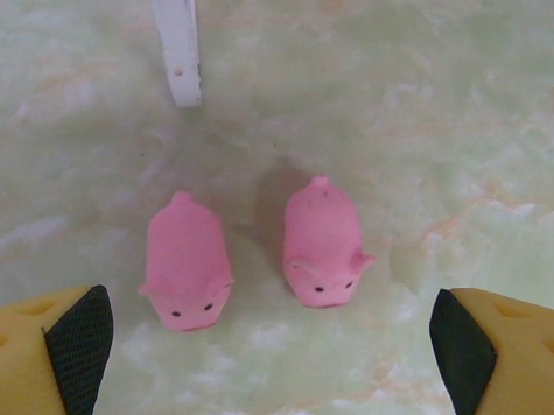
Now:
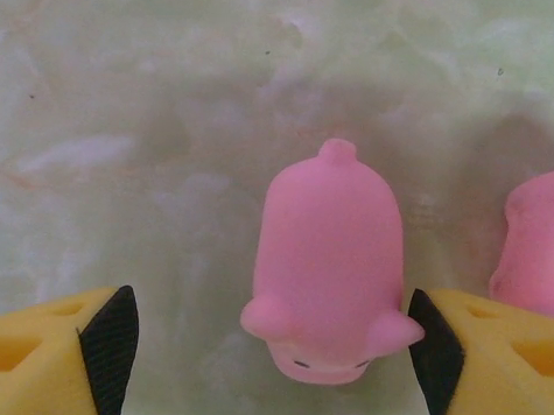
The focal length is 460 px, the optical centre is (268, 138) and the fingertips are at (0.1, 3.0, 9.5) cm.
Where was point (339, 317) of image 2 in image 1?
[191, 281]
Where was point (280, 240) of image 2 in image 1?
[156, 250]
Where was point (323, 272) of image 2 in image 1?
[180, 261]
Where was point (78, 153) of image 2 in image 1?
[30, 231]
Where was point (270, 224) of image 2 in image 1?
[150, 245]
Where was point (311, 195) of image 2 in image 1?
[169, 223]
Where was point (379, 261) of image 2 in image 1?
[209, 250]
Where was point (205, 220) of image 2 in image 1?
[115, 258]
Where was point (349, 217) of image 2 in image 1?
[190, 230]
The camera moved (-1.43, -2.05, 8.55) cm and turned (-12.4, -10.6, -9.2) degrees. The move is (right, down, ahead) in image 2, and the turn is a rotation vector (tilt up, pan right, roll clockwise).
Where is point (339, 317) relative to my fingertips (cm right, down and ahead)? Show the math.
Same point in image 1: (191, 281)
Lens distortion: small
Without the rotation = (191, 281) rotated by (12.4, 10.6, 9.2) degrees = (265, 169)
Parallax in y = 169 - 317 = -148 px
Pixels from centre = 169 - 138 = 31 px
Depth = (focal length * move down - pixels from centre * move ahead) / parallax = (460 * (-2.05) - 31 * 8.55) / (-148) = (-943 - 265.05) / (-148) = -1208.05 / (-148) = 8.2 cm
Right of the camera = (x - centre x) * depth / focal length = (339 - 268) * 8.2 / 460 = 1.3 cm
Down from the camera = (y - centre y) * depth / focal length = (317 - 138) * 8.2 / 460 = 3.2 cm
Offset = (right, down, depth) - fingertips = (1.3, 3.2, 8.2) - (0.1, 3.0, 9.5) = (1.2, 0.2, -1.3) cm
Is that point where the fingertips would close? yes
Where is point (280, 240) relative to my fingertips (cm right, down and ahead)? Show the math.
Same point in image 1: (156, 250)
Lens distortion: small
Without the rotation = (156, 250) rotated by (12.4, 10.6, 9.2) degrees = (237, 135)
Parallax in y = 135 - 240 = -105 px
Pixels from centre = 135 - 138 = -3 px
Depth = (focal length * move down - pixels from centre * move ahead) / parallax = (460 * (-2.05) - (-3) * 8.55) / (-105) = (-943 - (-25.65)) / (-105) = -917.35 / (-105) = 8.7 cm
Right of the camera = (x - centre x) * depth / focal length = (280 - 268) * 8.7 / 460 = 0.2 cm
Down from the camera = (y - centre y) * depth / focal length = (240 - 138) * 8.7 / 460 = 1.9 cm
Offset = (right, down, depth) - fingertips = (0.2, 1.9, 8.7) - (0.1, 3.0, 9.5) = (0.1, -1.1, -0.8) cm
Is that point where the fingertips would close? maybe
